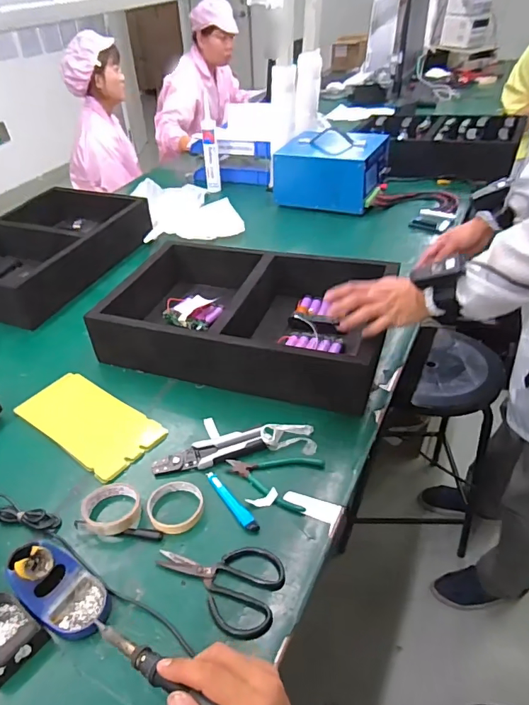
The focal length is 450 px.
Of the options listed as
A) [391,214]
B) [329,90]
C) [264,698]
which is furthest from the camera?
[329,90]

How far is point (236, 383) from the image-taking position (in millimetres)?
834

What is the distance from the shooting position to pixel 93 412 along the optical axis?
2.648ft

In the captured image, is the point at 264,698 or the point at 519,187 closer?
the point at 264,698

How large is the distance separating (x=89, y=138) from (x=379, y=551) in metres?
1.784

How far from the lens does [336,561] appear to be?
1.212 metres

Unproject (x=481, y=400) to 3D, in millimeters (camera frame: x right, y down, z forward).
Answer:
(475, 115, 1047)

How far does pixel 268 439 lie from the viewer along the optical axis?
2.388ft

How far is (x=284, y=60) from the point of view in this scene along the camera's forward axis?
1428mm

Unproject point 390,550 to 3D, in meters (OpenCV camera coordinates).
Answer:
(0.356, 0.569, 1.260)

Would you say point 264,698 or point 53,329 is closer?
point 264,698

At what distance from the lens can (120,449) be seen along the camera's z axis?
2.426 feet

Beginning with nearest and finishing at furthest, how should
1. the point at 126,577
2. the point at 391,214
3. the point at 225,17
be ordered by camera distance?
the point at 126,577 → the point at 391,214 → the point at 225,17

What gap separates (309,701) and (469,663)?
0.397 metres

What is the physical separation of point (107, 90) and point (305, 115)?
77.9cm

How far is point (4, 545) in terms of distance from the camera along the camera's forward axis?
599 millimetres

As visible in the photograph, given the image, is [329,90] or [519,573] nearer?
[519,573]

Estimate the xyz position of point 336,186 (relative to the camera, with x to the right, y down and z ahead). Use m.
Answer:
(0.199, -0.467, 1.426)

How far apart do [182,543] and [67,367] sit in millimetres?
500

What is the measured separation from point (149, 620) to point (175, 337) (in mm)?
472

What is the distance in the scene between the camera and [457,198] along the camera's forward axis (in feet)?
4.680

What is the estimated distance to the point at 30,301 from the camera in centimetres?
101.8

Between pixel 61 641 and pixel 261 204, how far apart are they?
1375 mm
